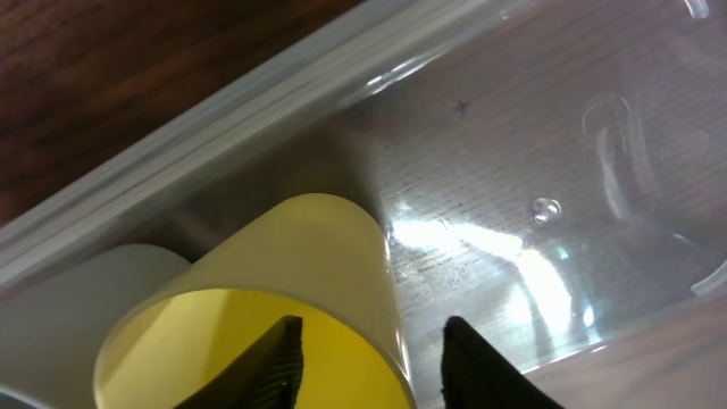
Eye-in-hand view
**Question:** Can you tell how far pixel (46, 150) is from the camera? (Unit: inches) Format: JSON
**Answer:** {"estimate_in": 5.9}

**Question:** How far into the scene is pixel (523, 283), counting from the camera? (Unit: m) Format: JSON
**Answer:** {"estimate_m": 0.169}

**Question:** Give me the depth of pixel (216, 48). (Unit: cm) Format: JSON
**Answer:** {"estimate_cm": 13.5}

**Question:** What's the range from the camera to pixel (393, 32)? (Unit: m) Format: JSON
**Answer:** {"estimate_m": 0.133}

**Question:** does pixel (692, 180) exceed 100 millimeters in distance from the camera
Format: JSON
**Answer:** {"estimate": true}

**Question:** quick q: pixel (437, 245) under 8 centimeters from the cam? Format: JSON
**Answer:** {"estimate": false}

